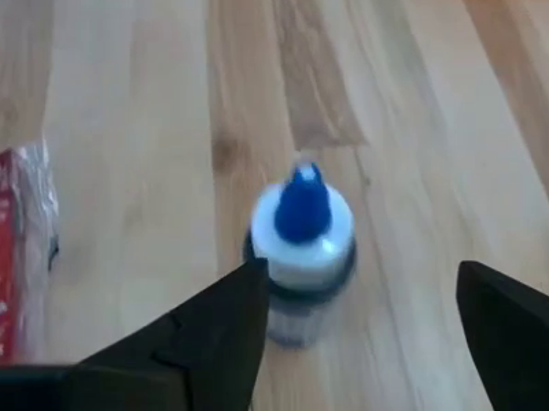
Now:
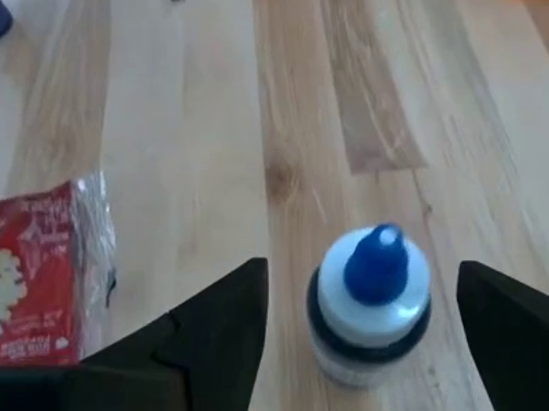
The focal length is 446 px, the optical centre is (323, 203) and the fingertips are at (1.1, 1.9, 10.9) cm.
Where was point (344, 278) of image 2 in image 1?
[273, 221]
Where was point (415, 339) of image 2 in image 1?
[344, 278]
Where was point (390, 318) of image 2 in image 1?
[316, 254]
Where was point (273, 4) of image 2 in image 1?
out of view
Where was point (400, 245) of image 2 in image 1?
[319, 182]
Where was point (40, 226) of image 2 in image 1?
out of view
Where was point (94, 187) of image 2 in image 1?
[36, 156]
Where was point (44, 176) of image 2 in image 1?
out of view
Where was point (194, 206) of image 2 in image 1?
[139, 180]
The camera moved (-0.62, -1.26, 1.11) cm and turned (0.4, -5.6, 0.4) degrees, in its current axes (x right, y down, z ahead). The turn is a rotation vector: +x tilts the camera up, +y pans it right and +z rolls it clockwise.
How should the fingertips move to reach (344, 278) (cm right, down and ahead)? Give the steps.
Same point in image 1: (273, 221)
Lens distortion: small
Corrected for the turn = (273, 221) rotated by (-0.4, 5.6, -0.4) degrees = (317, 224)
Shift in y = 224 − 278 = -54 px
Pixels from centre = 224 − 203 = 21 px
Depth = (focal length × move down − pixels from centre × move ahead) / shift = (446 × (-1.26) − 21 × 1.11) / (-54) = (-561.96 − 23.31) / (-54) = -585.27 / (-54) = 10.8 cm
Right of the camera = (x − centre x) × depth / focal length = (344 − 323) × 10.8 / 446 = 0.5 cm
Down from the camera = (y − centre y) × depth / focal length = (278 − 203) × 10.8 / 446 = 1.8 cm
From the fingertips = (right, down, depth) − fingertips = (0.5, 1.8, 10.8) − (1.1, 1.9, 10.9) = (-0.6, -0.1, -0.1) cm
Between the fingers? yes
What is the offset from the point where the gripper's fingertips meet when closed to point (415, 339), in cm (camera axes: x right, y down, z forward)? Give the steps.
Same point in image 1: (344, 278)
Lens distortion: small
Corrected for the turn = (344, 278) rotated by (-0.4, 5.6, -0.4) degrees = (389, 282)
Shift in y = 282 − 339 = -57 px
Pixels from centre = 282 − 203 = 79 px
Depth = (focal length × move down − pixels from centre × move ahead) / shift = (446 × (-1.26) − 79 × 1.11) / (-57) = (-561.96 − 87.69) / (-57) = -649.65 / (-57) = 11.4 cm
Right of the camera = (x − centre x) × depth / focal length = (415 − 323) × 11.4 / 446 = 2.4 cm
Down from the camera = (y − centre y) × depth / focal length = (339 − 203) × 11.4 / 446 = 3.5 cm
From the fingertips = (right, down, depth) − fingertips = (2.4, 3.5, 11.4) − (1.1, 1.9, 10.9) = (1.3, 1.6, 0.5) cm
Between the fingers? maybe
